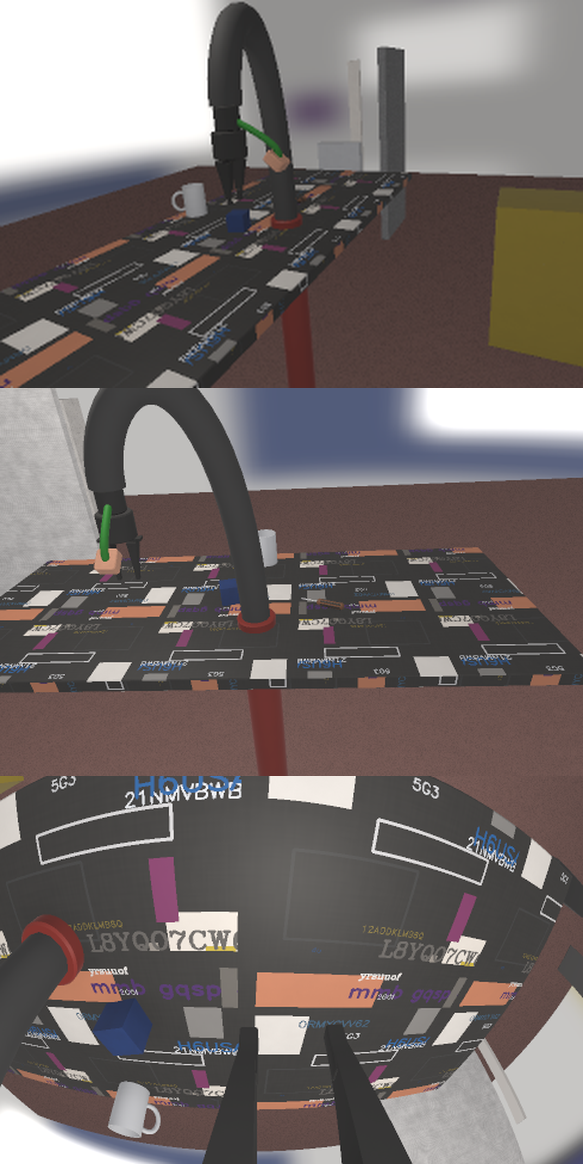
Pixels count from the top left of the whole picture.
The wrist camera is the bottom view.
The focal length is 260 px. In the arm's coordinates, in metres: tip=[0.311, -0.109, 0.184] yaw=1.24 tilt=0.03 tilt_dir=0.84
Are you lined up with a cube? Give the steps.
Cube: pixel (124, 1027)
Where the gripper would land: (271, 908)
Gap right in the image ~ -0.170 m
Gap up in the image ~ -0.104 m
Image right, in the arm's axes = (cos(yaw), sin(yaw)) = (cos(1.24), sin(1.24)) = (0.325, 0.946)
Image up, in the arm's axes = (-sin(yaw), cos(yaw)) = (-0.946, 0.325)
Move = gap right * image right + gap up * image up = -0.170 * (0.325, 0.946) + (-0.104) * (-0.946, 0.325) = (0.043, -0.195) m
New position = tip + move = (0.311, -0.109) + (0.043, -0.195) = (0.354, -0.304) m
Length of the move = sqrt(0.043**2 + (-0.195)**2) = 0.200 m
Lined up (within 0.02 m)? 0.200 >= 0.02, so no
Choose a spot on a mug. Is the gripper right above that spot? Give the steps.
Mug: pixel (132, 1111)
Where the gripper would land: (271, 908)
Gap right in the image ~ -0.260 m
Gap up in the image ~ -0.325 m
Image right, in the arm's axes = (cos(yaw), sin(yaw)) = (cos(1.24), sin(1.24)) = (0.325, 0.946)
Image up, in the arm's axes = (-sin(yaw), cos(yaw)) = (-0.946, 0.325)
Move = gap right * image right + gap up * image up = -0.260 * (0.325, 0.946) + (-0.325) * (-0.946, 0.325) = (0.223, -0.352) m
New position = tip + move = (0.311, -0.109) + (0.223, -0.352) = (0.534, -0.461) m
Length of the move = sqrt(0.223**2 + (-0.352)**2) = 0.417 m
Lined up (within 0.02 m)? 0.417 >= 0.02, so no
